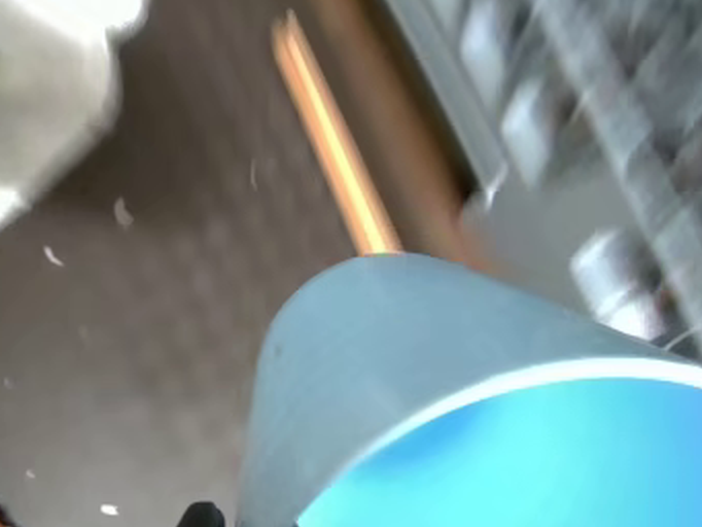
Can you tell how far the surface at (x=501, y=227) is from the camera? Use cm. 34.6 cm
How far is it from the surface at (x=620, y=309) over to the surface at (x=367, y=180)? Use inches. 5.1 in
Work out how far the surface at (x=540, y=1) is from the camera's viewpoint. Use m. 0.275 m
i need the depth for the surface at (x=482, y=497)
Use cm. 14.3 cm
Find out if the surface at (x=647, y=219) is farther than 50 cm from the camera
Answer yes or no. No
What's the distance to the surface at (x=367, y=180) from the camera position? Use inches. 13.2 in
